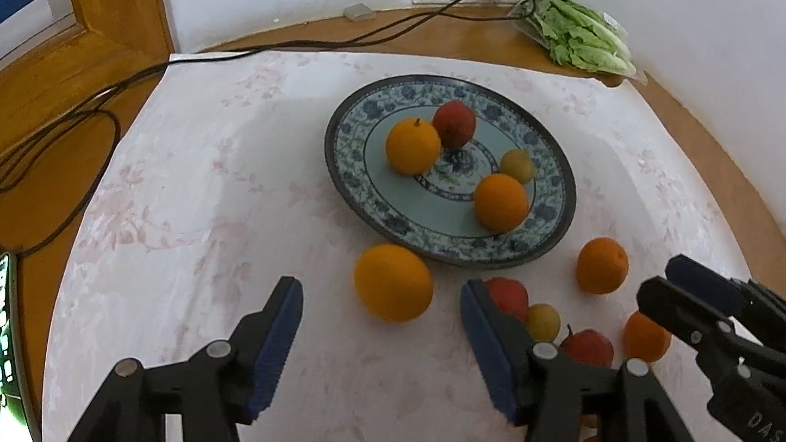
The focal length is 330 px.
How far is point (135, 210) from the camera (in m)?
0.175
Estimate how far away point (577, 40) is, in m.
0.372
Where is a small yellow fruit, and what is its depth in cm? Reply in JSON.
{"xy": [515, 164], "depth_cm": 20.4}
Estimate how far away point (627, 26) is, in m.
0.457
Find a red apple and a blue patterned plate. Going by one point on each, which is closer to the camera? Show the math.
Red apple: at (454, 120), depth ≈ 21.7 cm
Blue patterned plate: at (427, 213), depth ≈ 19.5 cm
Depths: 19.5 < 21.7
Closer: blue patterned plate
